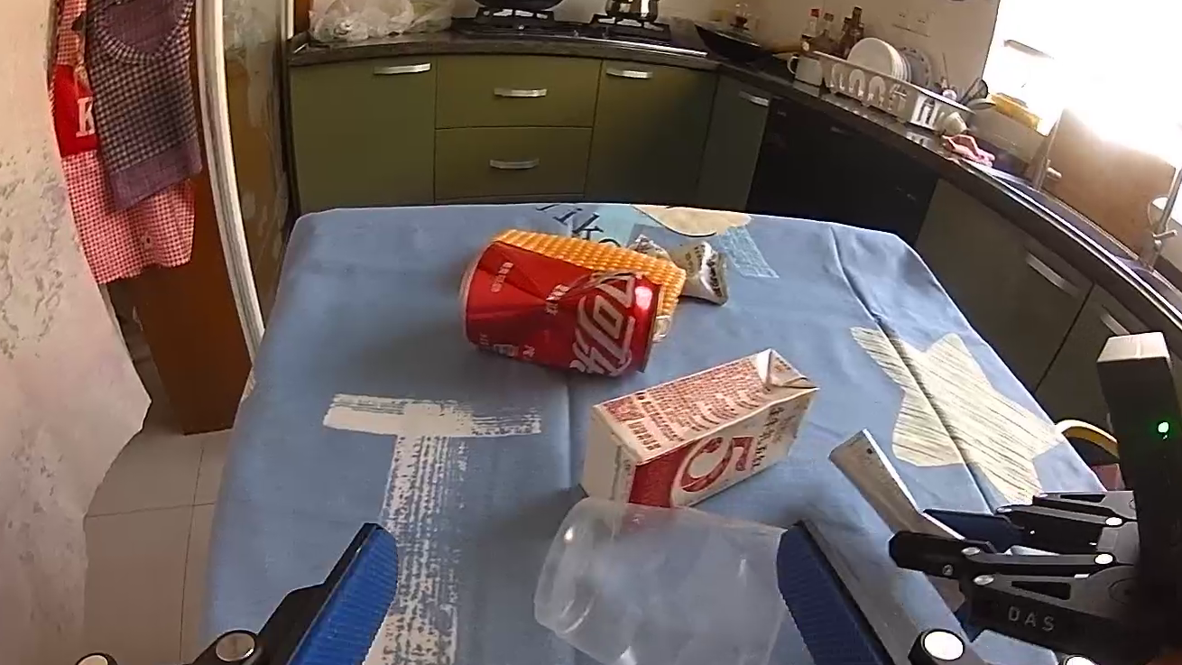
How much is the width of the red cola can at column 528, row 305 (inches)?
Just about 2.4 inches.
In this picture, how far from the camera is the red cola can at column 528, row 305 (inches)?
The depth is 11.7 inches.
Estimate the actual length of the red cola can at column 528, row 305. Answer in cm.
It comes to about 10.8 centimeters.
